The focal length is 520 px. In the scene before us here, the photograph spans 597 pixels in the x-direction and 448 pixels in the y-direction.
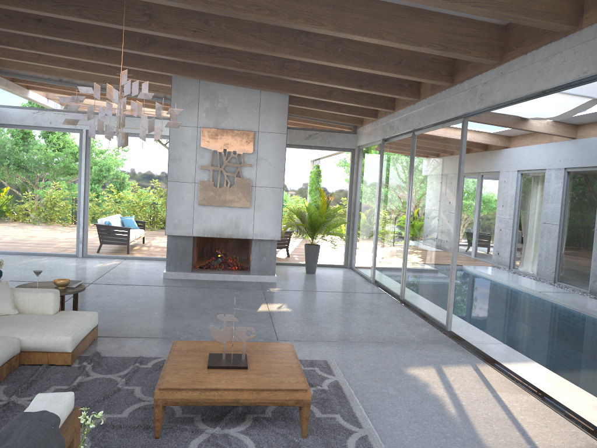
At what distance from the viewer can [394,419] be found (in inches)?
156

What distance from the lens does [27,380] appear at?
4243mm

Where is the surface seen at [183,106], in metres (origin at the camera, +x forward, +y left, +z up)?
(8.95, 1.98, 2.03)

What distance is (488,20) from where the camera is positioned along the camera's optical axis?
17.2ft

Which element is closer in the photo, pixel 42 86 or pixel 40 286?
pixel 40 286

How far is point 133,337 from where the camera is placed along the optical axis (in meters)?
5.63

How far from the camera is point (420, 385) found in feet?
15.4

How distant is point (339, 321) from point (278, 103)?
4.21 m

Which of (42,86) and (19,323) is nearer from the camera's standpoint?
(19,323)

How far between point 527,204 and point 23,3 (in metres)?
11.0

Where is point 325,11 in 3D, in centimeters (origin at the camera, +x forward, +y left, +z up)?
(506, -26, 208)

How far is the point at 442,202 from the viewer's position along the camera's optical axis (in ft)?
23.1

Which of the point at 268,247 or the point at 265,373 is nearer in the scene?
the point at 265,373

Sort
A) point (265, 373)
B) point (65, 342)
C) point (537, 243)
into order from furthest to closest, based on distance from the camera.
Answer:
point (537, 243), point (65, 342), point (265, 373)

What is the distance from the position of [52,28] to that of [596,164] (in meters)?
9.69

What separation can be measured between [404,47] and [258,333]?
3.54 m

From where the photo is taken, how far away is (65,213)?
35.7ft

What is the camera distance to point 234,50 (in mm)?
7253

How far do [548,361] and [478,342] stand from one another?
2.54ft

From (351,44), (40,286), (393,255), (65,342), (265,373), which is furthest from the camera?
(393,255)

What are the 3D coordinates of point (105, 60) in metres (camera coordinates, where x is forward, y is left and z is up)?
(8.16, 3.05, 2.57)

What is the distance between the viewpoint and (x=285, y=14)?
5.01 metres

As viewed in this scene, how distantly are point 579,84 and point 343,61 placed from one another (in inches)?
109
